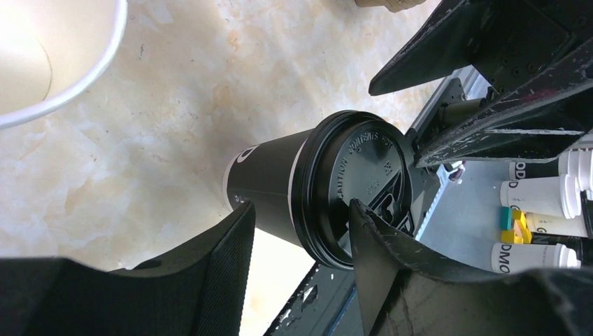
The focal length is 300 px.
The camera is 21.5 centimetres above the work surface.
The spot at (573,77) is 19.8 centimetres above the work surface.
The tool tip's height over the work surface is 10.3 centimetres.
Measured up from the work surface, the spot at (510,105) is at 17.7 centimetres.
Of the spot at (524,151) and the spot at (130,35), the spot at (130,35) is lower.
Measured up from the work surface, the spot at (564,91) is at 19.5 centimetres.
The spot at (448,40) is 14.3 centimetres above the work surface.
